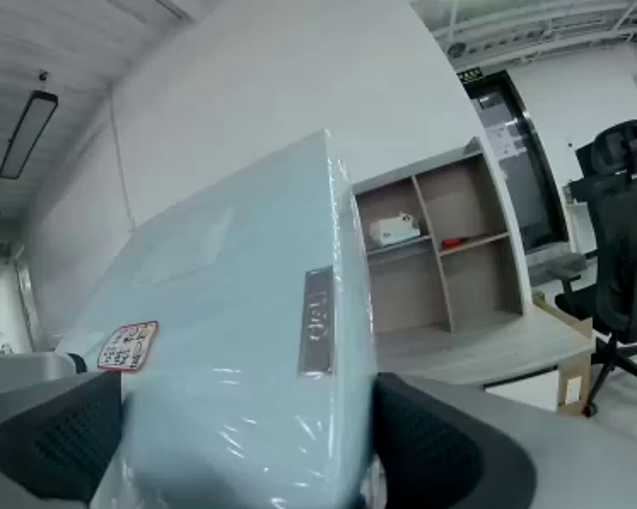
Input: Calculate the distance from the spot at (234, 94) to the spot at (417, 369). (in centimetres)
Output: 145.2 cm
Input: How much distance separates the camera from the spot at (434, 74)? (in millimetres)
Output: 930 mm
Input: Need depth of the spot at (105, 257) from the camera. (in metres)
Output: 1.606 m
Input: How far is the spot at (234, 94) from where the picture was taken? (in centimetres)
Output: 117.6 cm
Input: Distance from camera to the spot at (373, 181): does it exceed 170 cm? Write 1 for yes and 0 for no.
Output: 0
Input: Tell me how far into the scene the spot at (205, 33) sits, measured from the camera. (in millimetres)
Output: 1190 mm
